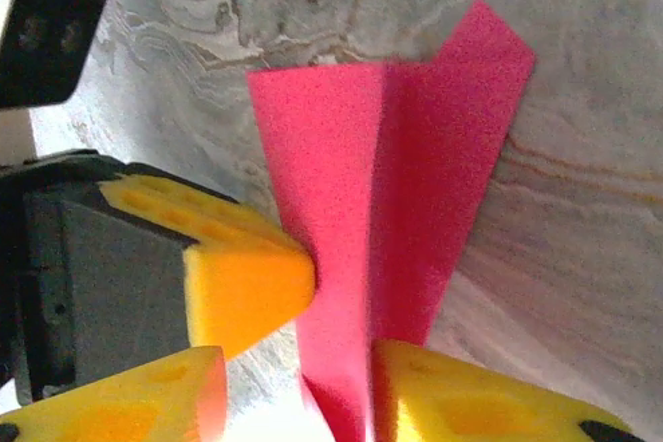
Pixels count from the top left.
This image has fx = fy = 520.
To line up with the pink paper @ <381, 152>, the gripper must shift right.
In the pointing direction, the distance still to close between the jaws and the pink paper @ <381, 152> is 0.037 m.
